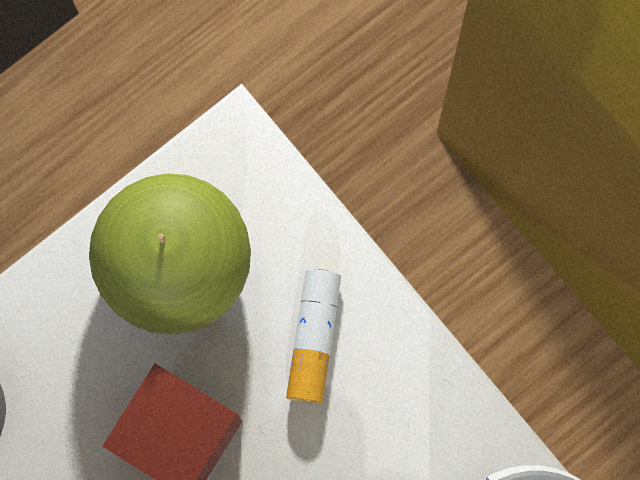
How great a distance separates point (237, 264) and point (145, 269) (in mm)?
45

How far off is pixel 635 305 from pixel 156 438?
608mm

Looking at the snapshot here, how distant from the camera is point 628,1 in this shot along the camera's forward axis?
888 mm

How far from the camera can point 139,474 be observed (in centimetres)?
83.8

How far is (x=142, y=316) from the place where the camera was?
0.799 m

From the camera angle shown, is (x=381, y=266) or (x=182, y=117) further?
(x=182, y=117)

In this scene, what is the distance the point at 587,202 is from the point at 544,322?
0.254m

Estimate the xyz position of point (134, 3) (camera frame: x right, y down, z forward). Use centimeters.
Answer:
(-16.6, -21.2, 151.5)

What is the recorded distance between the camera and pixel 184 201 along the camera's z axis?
31.30 inches

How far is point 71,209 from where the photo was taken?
1.481 m

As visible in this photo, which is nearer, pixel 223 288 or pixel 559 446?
pixel 223 288

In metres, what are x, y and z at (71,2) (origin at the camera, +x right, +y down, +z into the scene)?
(-0.217, -0.208, 1.479)

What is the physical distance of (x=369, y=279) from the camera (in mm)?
855

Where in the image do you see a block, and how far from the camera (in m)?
[172, 429], 0.796 m

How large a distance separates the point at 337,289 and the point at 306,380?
4.9 cm

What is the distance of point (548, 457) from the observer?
838mm

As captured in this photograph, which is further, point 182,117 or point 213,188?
point 182,117

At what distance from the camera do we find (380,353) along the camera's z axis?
2.783 ft
